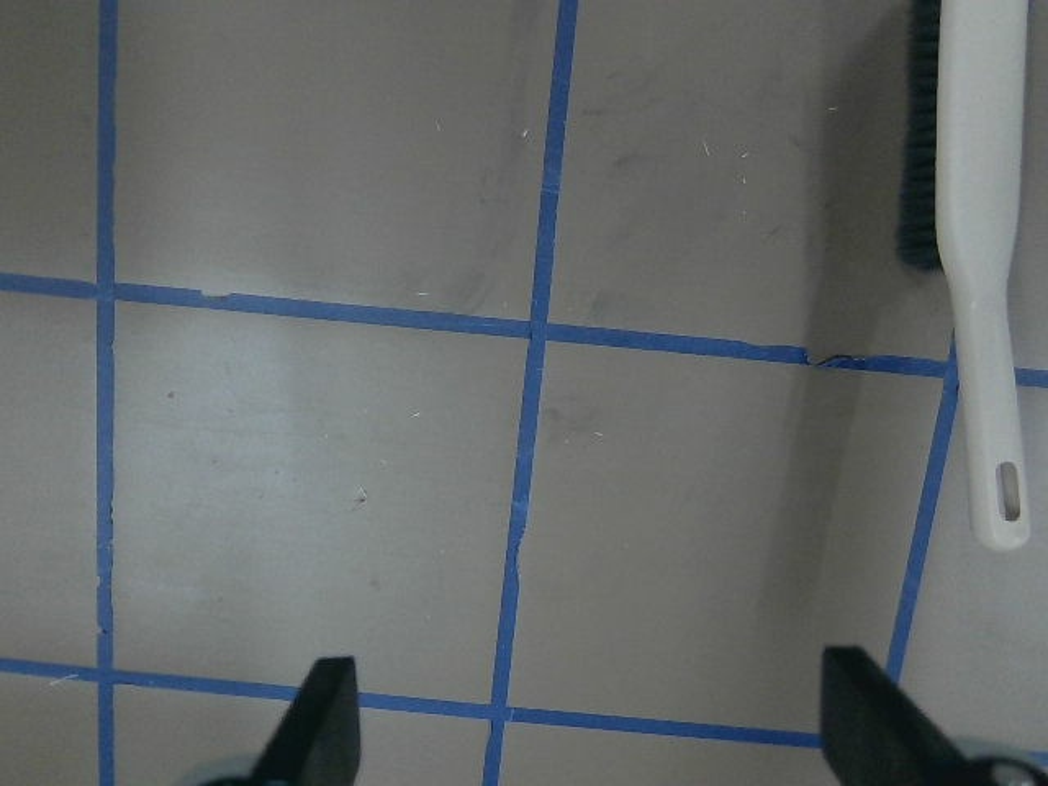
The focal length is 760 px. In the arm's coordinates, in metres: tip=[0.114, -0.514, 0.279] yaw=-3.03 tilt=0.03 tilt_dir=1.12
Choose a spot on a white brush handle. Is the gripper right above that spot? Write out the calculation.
White brush handle: at (980, 31)
Going straight down, the gripper lands at: (558, 435)
Offset right in the image ≈ 0.198 m
Offset up in the image ≈ 0.200 m
Image right, in the arm's axes = (cos(yaw), sin(yaw)) = (cos(-3.03), sin(-3.03)) = (-0.994, -0.111)
Image up, in the arm's axes = (-sin(yaw), cos(yaw)) = (0.111, -0.994)
Move = offset right · image right + offset up · image up = 0.198 · (-0.994, -0.111) + 0.200 · (0.111, -0.994) = (-0.175, -0.221) m
New position = tip + move = (0.114, -0.514) + (-0.175, -0.221) = (-0.061, -0.735) m
Distance to move = √((-0.175)² + (-0.221)²) = 0.282 m
Lined up (within 0.02 m)? 0.282 ≥ 0.02, so no
